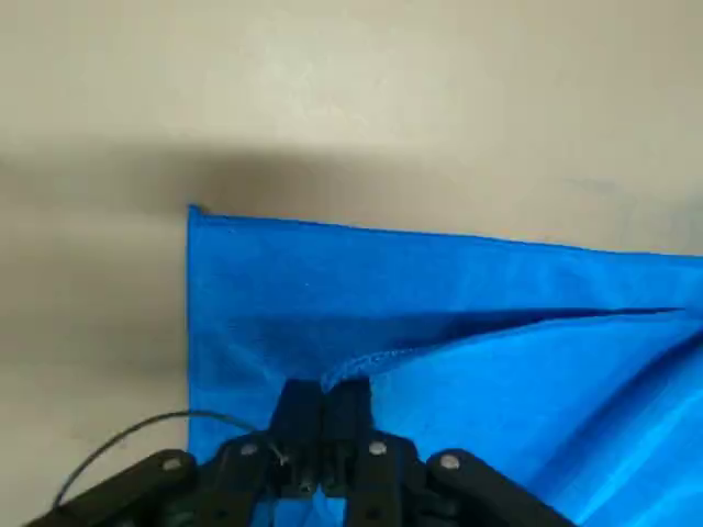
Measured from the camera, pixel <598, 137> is 22.0 cm away.
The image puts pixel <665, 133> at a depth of 22.4 cm.
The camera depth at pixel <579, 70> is 20.9 cm.
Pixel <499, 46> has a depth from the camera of 20.1 cm.
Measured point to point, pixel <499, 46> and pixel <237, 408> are 23.0 cm apart.
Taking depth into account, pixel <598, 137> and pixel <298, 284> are 17.4 cm apart.
